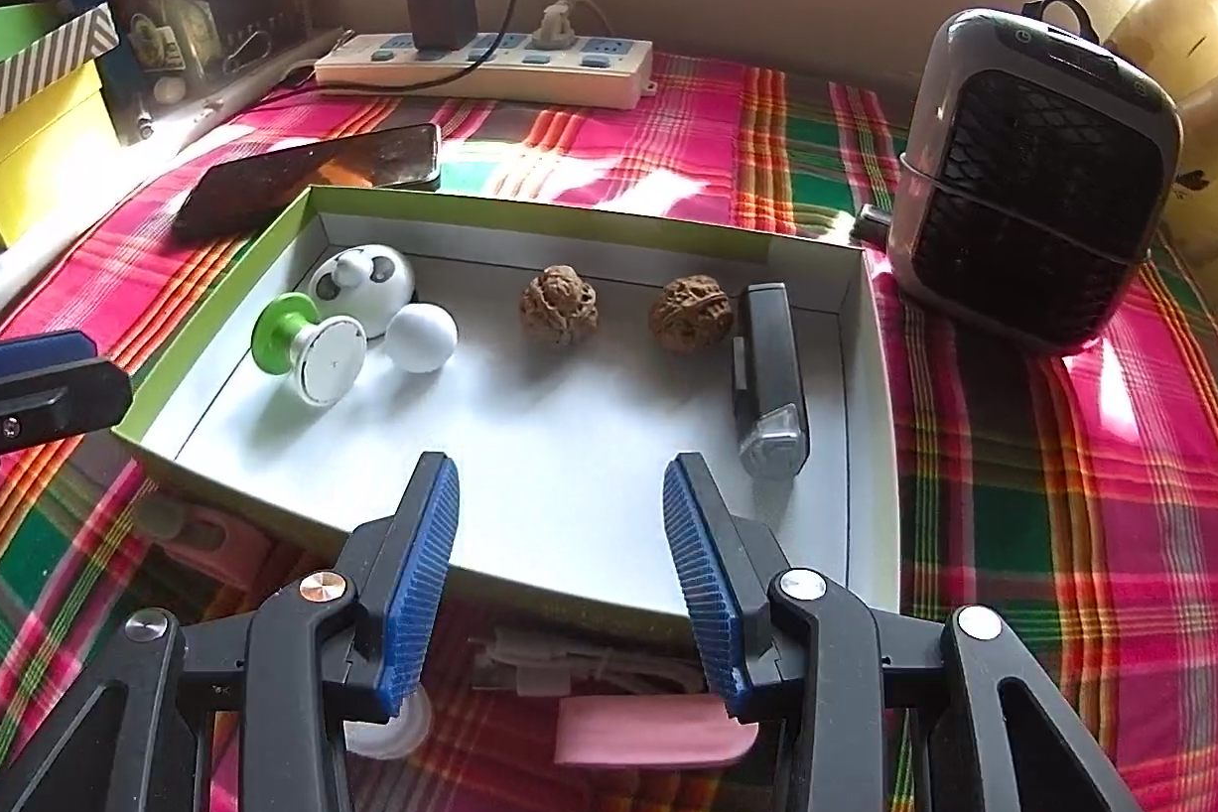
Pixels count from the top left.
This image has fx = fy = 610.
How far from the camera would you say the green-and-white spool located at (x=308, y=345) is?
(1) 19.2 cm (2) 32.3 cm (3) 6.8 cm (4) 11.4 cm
(1)
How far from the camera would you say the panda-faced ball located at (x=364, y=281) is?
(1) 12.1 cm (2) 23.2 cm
(2)
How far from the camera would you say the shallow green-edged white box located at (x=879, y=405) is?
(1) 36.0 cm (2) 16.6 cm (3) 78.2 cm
(2)
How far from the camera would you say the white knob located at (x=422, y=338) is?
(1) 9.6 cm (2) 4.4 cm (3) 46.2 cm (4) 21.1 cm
(4)
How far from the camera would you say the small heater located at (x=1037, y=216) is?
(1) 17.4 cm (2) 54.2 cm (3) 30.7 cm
(1)
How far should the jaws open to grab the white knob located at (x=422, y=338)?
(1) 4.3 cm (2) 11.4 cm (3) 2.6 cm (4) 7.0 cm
(3)
